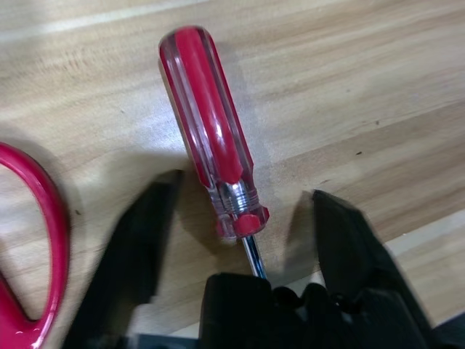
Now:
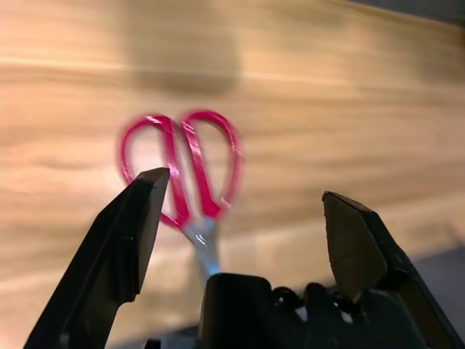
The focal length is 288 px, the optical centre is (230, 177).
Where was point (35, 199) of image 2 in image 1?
out of view
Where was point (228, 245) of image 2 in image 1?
out of view
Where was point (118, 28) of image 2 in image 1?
out of view
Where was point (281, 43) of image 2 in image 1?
out of view
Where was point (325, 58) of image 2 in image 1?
out of view
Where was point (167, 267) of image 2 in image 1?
out of view
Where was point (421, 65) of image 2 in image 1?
out of view
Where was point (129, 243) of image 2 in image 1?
on the gripper
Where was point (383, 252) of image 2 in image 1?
on the gripper
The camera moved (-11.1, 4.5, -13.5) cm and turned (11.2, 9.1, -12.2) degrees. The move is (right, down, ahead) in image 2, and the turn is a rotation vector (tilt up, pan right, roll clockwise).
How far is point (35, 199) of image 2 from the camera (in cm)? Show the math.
In image 1: out of view, so can't triangulate
Estimated depth ≈ 18.0 cm
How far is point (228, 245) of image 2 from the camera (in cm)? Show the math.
In image 1: out of view, so can't triangulate
Estimated depth ≈ 20.9 cm
